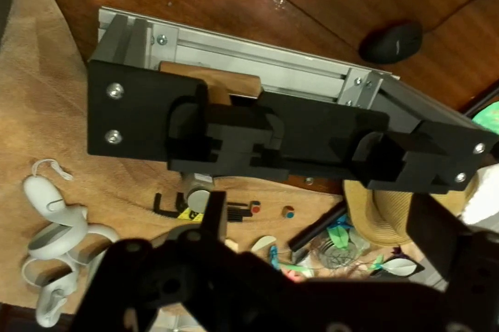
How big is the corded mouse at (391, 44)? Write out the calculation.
Actual size ≈ 10.6 cm
Endpoints: (360, 54), (422, 35)
Apparent size = sqrt((422 - 360)^2 + (54 - 35)^2) = 65 px
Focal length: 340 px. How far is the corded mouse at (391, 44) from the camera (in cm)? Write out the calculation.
Distance from the camera = focal length * actual size / apparent size = 340 * 10.6 / 65 = 55.4 cm
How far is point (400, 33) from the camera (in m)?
0.549
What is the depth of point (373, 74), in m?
0.544
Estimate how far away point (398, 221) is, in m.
0.663
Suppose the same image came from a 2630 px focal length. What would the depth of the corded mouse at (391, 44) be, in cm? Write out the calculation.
Distance from the camera = focal length * actual size / apparent size = 2630 * 10.6 / 65 = 428.9 cm
